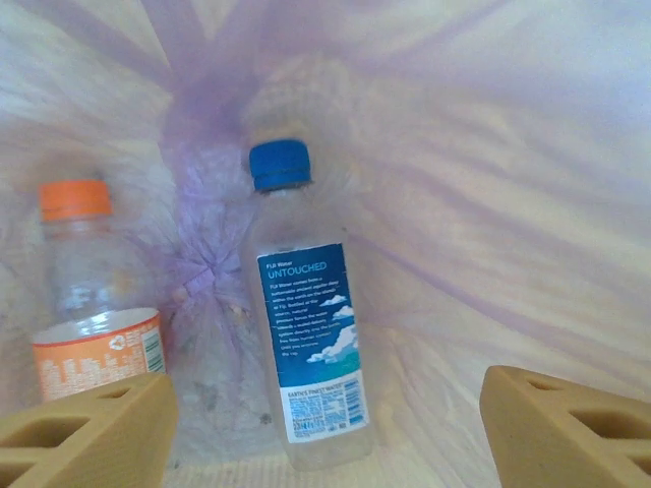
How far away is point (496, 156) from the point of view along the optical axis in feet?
0.793

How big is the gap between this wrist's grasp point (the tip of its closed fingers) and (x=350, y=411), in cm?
10.7

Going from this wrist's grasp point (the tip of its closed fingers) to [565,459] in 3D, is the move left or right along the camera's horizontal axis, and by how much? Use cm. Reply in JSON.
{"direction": "right", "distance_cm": 3.8}

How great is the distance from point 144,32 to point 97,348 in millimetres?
174

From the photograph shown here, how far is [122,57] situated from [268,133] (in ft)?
0.304

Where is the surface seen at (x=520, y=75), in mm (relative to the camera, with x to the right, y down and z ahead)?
(120, -100, 238)

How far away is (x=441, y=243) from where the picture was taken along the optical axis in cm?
24.5

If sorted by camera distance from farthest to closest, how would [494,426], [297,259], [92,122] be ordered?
[92,122] → [297,259] → [494,426]

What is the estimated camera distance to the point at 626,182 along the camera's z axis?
0.248 meters

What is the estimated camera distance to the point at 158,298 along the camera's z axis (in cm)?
22.6

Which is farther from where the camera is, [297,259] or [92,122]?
[92,122]

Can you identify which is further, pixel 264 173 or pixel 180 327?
pixel 180 327

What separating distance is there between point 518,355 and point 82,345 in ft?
0.820

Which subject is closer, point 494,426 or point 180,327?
point 494,426

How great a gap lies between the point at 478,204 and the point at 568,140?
0.069 meters

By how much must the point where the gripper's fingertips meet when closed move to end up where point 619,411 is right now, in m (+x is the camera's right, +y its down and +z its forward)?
(0.052, -0.004, -0.024)

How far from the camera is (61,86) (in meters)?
0.223

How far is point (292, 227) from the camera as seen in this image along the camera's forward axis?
19.5 centimetres

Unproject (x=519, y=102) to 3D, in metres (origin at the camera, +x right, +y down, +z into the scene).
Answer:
(0.120, -0.085, 0.239)

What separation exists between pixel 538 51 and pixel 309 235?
183mm

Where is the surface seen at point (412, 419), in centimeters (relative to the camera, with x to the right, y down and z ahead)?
(5.9, 11.5, 25.5)

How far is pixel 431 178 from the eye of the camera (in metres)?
0.241

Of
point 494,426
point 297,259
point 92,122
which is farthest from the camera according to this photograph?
point 92,122

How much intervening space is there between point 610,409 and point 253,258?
0.500 ft

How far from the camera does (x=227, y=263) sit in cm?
23.2

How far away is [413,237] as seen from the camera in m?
0.244

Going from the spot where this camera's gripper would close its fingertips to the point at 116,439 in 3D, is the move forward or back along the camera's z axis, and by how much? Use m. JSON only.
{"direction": "back", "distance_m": 0.024}
